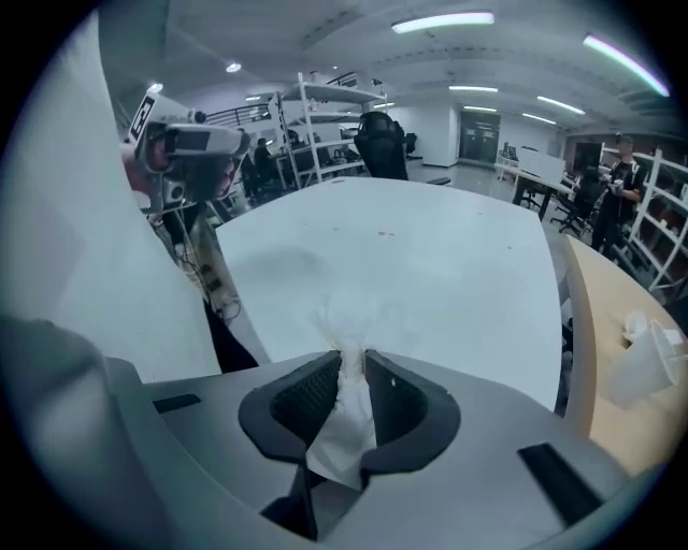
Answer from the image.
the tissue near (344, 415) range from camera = 10 centimeters.
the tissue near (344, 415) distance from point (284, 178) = 413 centimeters.
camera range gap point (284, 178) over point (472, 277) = 305 centimeters.
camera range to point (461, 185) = 303 centimeters.
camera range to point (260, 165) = 289 centimeters.
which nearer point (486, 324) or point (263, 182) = Point (486, 324).
